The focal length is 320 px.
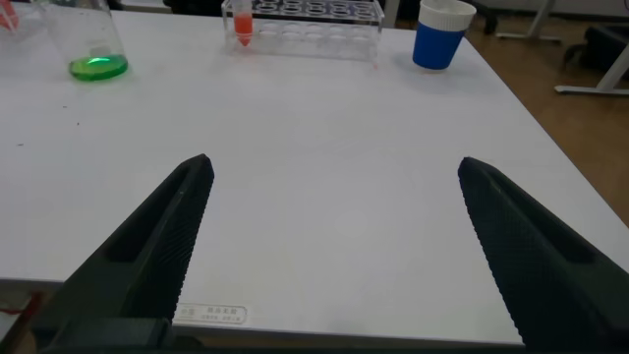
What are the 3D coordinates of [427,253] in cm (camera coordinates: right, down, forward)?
(9.5, 6.0, 26.2)

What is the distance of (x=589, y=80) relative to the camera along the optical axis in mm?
2167

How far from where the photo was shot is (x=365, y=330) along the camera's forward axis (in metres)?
0.215

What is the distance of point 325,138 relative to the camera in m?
0.365

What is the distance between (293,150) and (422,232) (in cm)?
15.6

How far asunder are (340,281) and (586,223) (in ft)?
0.792

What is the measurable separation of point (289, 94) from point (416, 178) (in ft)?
0.673

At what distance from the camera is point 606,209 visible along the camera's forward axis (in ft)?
1.000

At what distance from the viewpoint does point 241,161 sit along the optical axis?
13.00 inches

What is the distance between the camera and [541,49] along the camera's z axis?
8.261 feet

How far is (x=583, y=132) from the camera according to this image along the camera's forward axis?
1707 mm

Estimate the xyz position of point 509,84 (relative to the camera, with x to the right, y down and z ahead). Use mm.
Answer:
(1292, -630, 2069)

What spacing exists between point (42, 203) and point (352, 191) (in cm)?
27.7

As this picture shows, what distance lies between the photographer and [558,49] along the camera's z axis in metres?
2.537

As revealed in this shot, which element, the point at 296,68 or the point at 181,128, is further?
the point at 296,68

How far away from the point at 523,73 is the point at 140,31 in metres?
2.455

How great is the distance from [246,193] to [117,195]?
0.116 m

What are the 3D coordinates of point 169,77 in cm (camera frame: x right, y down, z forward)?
(-20.0, -14.5, 44.6)

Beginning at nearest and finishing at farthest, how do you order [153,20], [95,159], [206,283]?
[206,283]
[95,159]
[153,20]

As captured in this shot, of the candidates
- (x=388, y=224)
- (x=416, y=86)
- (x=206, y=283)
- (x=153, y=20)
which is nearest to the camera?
(x=206, y=283)

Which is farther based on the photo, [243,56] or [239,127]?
[243,56]

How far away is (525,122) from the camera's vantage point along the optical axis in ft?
1.349
